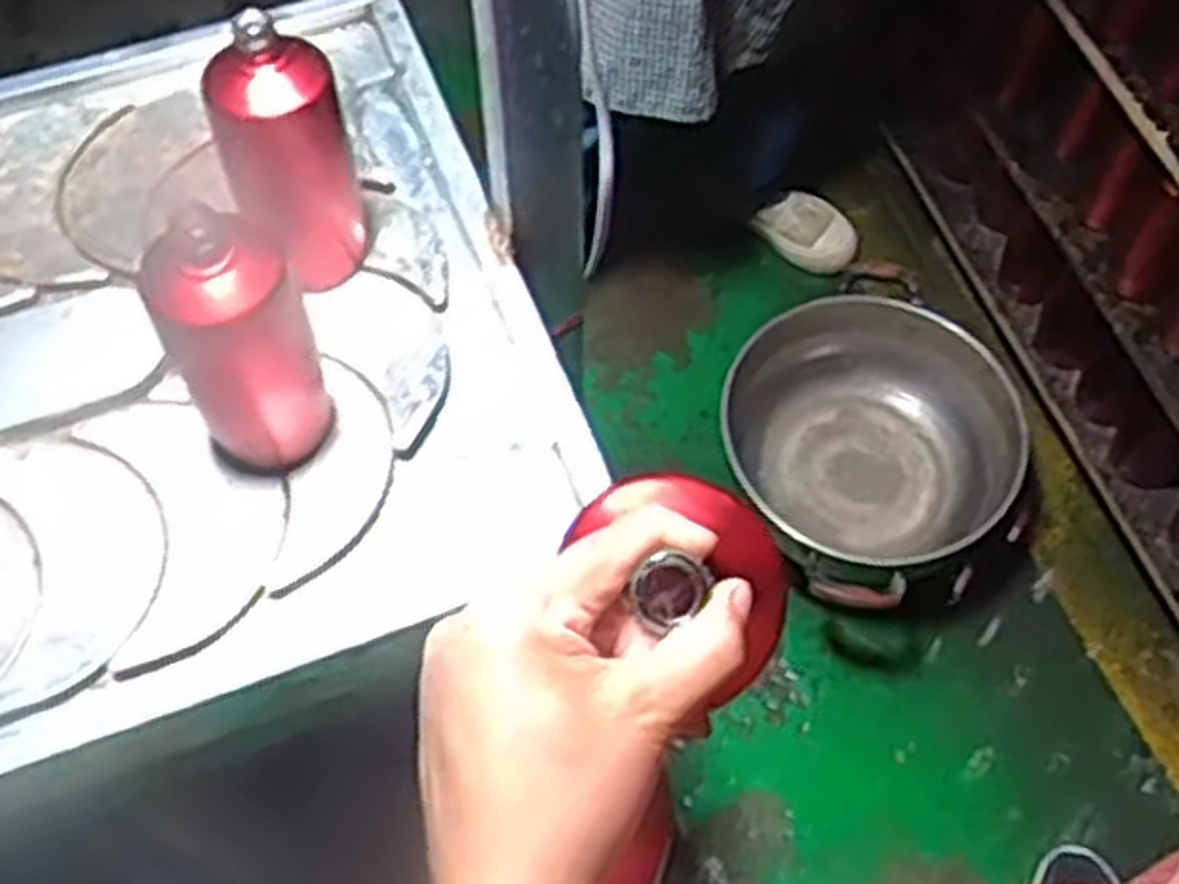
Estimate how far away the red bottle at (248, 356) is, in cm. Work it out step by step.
Opposite edges: (181, 215), (303, 461)
True size ≈ 16.1 cm
Apparent size = √((303 − 181)² + (461 − 215)²) = 275 px
Focal length ≈ 1290 px
Distance from the camera = focal length × true size ÷ apparent size = 1290 × 16.1 ÷ 275 = 75.5 cm
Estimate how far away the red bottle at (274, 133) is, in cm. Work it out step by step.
Opposite edges: (247, 8), (326, 292)
True size ≈ 18.9 cm
Apparent size = √((326 − 247)² + (292 − 8)²) = 295 px
Distance from the camera = focal length × true size ÷ apparent size = 1290 × 18.9 ÷ 295 = 82.6 cm
